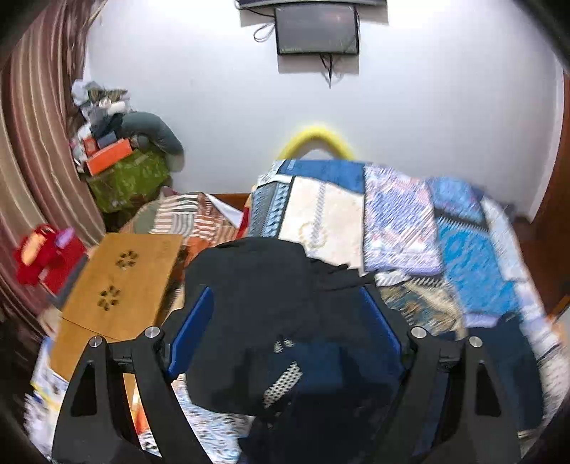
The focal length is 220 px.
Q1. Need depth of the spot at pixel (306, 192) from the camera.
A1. Roughly 44.6 cm.

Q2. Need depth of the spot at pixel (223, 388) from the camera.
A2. Roughly 18.2 cm.

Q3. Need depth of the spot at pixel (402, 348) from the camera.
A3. Roughly 6.2 cm.

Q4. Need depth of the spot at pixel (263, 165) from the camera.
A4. Roughly 130.0 cm.

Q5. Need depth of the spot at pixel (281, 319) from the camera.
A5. Roughly 24.3 cm.

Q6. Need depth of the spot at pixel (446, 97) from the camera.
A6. Roughly 80.7 cm.

